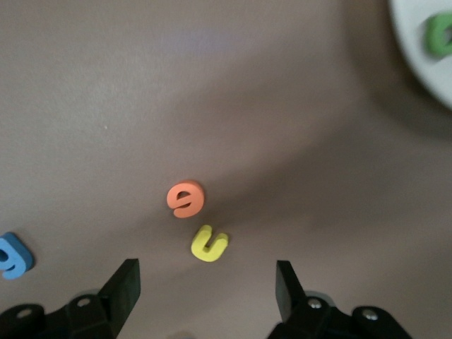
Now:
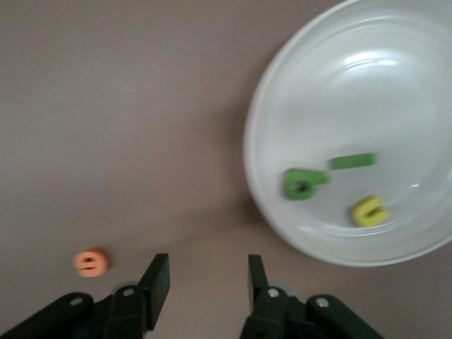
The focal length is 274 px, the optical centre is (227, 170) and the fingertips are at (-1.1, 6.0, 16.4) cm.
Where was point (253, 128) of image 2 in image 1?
out of view
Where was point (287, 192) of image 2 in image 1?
[429, 50]
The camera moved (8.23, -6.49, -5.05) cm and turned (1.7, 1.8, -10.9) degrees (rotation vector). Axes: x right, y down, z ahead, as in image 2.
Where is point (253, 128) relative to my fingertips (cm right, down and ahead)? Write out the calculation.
Same point in image 1: out of view, so can't triangulate
Depth ≈ 19.0 cm
Right of the camera = (x - centre x) * depth / focal length = (253 - 227) * 19.0 / 274 = 1.8 cm
Down from the camera = (y - centre y) * depth / focal length = (128 - 170) * 19.0 / 274 = -2.9 cm
From the fingertips = (right, down, depth) - fingertips = (1.8, -2.9, 19.0) - (-1.1, 6.0, 16.4) = (2.9, -8.9, 2.6) cm
Would closing now pinch that exact spot? no
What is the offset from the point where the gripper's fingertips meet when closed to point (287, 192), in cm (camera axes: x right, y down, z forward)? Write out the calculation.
Same point in image 1: (429, 50)
Lens distortion: small
With the camera's turn undone = (429, 50) rotated by (-1.7, -1.8, 10.9) degrees = (432, 100)
Parallax in x = 432 - 287 = 145 px
Pixels from centre = 432 - 227 = 205 px
Depth = (focal length * move right - pixels from centre * move ahead) / parallax = (274 * 8.23 - 205 * (-5.05)) / 145 = (2255.02 - (-1035.25)) / 145 = 3290.27 / 145 = 22.7 cm
Right of the camera = (x - centre x) * depth / focal length = (287 - 227) * 22.7 / 274 = 5.0 cm
Down from the camera = (y - centre y) * depth / focal length = (192 - 170) * 22.7 / 274 = 1.8 cm
From the fingertips = (right, down, depth) - fingertips = (5.0, 1.8, 22.7) - (-1.1, 6.0, 16.4) = (6.1, -4.2, 6.3) cm
Would closing now pinch that exact spot? no
